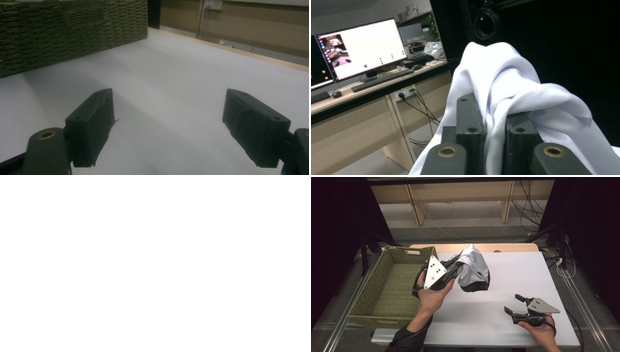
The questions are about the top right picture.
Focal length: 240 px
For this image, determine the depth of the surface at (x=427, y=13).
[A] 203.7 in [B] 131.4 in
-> A
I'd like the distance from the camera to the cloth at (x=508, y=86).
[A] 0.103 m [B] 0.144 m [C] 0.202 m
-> A
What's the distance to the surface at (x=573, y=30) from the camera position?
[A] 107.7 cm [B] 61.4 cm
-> A
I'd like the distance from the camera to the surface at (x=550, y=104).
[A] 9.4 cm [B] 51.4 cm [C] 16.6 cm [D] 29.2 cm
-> A
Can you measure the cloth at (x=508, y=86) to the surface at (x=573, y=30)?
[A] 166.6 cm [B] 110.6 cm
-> B
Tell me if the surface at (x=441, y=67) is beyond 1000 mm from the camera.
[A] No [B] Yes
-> B
